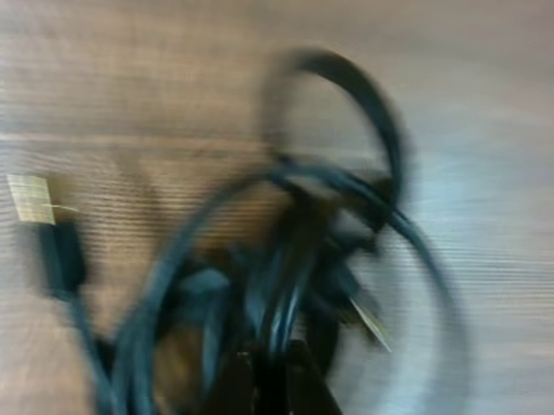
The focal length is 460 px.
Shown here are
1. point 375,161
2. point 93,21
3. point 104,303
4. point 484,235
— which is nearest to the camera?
point 93,21

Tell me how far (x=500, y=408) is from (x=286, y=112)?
205 millimetres

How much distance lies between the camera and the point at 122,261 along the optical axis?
0.546 ft

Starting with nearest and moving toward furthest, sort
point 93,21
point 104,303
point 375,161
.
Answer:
point 93,21, point 104,303, point 375,161

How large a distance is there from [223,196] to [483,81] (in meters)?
0.12

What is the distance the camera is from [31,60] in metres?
0.14

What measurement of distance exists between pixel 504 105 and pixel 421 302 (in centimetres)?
9.8

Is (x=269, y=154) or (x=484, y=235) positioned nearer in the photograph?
(x=269, y=154)

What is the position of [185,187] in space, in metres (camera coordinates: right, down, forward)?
(-0.034, -0.007, 0.167)

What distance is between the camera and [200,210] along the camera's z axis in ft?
0.56

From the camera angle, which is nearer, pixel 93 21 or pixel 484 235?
pixel 93 21

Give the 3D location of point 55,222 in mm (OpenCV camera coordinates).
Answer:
(-77, 5, 156)

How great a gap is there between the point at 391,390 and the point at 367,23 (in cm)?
16.9

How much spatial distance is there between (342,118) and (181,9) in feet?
0.24

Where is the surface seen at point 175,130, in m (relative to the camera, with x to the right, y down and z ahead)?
(-0.036, -0.027, 0.161)

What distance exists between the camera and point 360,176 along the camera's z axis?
0.19 meters

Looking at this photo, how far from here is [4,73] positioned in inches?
5.55

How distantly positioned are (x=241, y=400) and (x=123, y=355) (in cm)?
12.2

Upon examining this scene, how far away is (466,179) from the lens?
0.21 meters

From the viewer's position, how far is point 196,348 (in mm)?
184

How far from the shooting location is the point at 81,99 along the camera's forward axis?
0.15m

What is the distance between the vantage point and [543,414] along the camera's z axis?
0.864 ft

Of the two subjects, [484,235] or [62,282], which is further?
[484,235]
